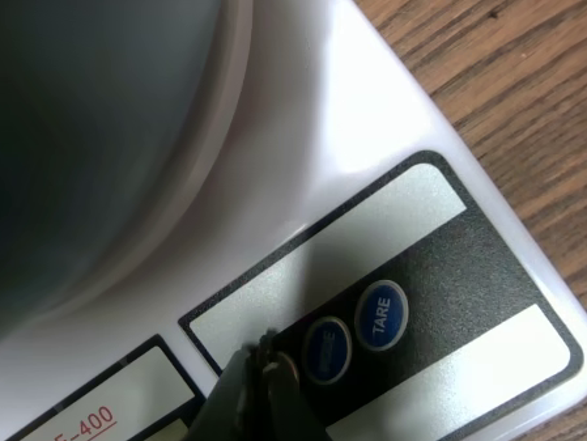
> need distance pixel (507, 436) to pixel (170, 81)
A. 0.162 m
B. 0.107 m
B
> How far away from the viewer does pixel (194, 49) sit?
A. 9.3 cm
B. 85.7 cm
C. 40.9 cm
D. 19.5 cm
A
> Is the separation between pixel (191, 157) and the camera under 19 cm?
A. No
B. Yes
B
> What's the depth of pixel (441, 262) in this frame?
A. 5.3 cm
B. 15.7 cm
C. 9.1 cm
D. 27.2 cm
C
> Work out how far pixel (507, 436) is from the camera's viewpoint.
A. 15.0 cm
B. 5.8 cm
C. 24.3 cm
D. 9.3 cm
D
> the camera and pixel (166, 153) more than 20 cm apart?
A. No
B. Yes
A
